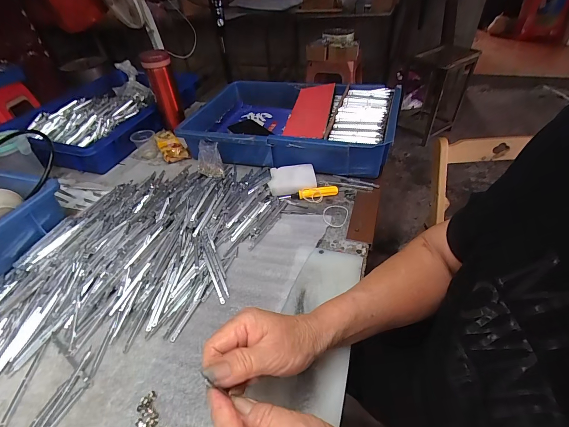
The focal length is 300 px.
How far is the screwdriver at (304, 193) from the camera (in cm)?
53.4
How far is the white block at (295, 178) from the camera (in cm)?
54.9
